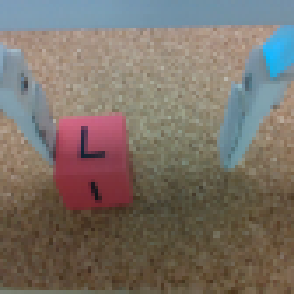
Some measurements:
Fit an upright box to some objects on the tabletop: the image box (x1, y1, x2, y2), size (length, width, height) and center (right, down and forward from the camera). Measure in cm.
- red letter cube: [52, 116, 133, 210]; [3.6, 3.5, 3.7]; [-2.6, 0.9, 19.4] cm

